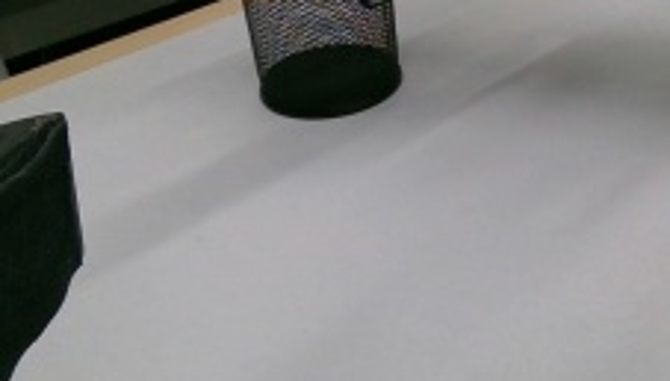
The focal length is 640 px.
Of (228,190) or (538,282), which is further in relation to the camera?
(228,190)

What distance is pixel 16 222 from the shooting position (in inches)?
2.90

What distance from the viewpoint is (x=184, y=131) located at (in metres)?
0.357

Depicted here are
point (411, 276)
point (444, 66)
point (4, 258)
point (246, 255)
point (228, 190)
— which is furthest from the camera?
point (444, 66)

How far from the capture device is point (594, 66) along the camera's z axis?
35.6 centimetres

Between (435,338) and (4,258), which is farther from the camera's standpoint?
(435,338)

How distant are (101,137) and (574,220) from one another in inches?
10.03

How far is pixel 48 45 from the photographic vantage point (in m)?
1.653

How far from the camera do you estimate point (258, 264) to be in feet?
0.852

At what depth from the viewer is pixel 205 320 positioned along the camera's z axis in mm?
238

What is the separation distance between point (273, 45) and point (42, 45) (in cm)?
152.5

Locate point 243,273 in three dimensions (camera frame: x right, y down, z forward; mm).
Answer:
(-36, 32, 257)

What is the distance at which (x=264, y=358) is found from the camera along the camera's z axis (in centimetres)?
22.0

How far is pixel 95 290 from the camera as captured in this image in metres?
0.260

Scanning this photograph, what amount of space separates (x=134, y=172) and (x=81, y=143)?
54 mm

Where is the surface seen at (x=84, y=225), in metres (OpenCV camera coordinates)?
(-0.114, 0.016, 0.295)

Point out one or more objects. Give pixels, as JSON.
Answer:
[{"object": "mesh cup", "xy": [314, 16]}]

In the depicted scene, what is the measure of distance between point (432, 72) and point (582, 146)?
11.0 centimetres
